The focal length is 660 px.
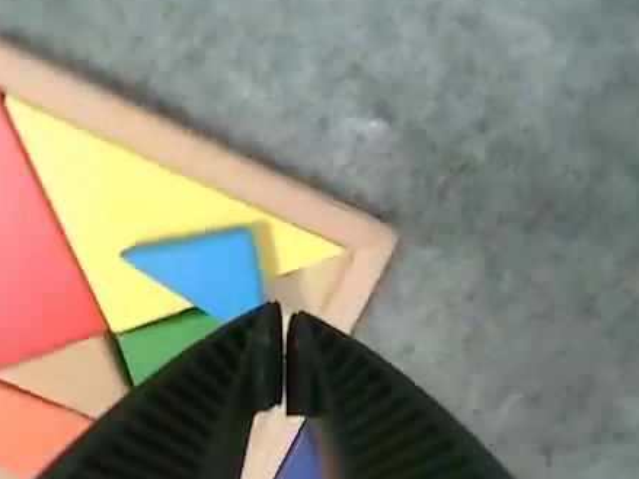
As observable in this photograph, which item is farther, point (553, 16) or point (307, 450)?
point (307, 450)

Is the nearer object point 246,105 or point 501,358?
point 246,105

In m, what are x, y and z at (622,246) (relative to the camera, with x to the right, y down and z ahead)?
(0.091, 0.002, 0.201)

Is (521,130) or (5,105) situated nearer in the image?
(5,105)

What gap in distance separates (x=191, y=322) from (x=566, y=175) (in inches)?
4.58

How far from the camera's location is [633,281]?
0.672ft

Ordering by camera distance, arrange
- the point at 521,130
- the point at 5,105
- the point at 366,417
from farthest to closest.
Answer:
the point at 521,130 → the point at 5,105 → the point at 366,417

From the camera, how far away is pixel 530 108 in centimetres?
18.7

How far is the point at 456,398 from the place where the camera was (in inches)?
8.34

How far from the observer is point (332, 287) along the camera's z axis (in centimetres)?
19.0

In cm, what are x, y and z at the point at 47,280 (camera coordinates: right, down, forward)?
(-7.4, 1.1, 18.0)

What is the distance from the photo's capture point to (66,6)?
17.0cm

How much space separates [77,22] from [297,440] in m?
0.137

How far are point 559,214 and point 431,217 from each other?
0.038 meters

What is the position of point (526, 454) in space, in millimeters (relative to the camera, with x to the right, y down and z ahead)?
(67, 70, 220)

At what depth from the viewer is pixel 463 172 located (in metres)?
0.191

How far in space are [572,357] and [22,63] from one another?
0.180 meters

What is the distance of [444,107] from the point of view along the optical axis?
18.5 cm

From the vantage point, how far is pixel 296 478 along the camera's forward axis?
213 millimetres

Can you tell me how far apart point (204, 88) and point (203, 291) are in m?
0.056

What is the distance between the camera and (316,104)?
0.597ft

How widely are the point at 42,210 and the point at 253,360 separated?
91mm

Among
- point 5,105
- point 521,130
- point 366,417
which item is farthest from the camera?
point 521,130
